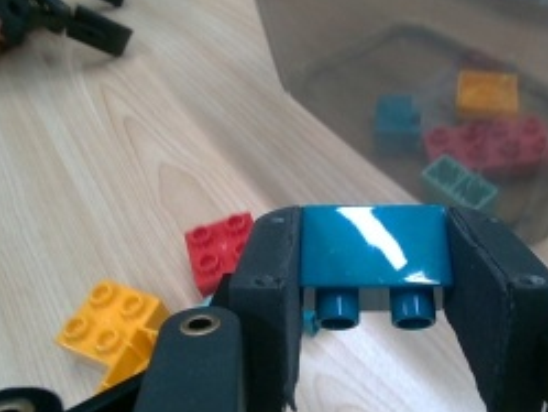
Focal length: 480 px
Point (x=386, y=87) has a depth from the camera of 0.204 m.
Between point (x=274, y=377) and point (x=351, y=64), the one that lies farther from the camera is point (x=351, y=64).
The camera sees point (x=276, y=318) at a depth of 0.073 m.
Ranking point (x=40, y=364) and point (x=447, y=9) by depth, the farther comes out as point (x=40, y=364).
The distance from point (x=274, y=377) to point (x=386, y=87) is 0.158 m.
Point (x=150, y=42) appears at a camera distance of 0.388 m.
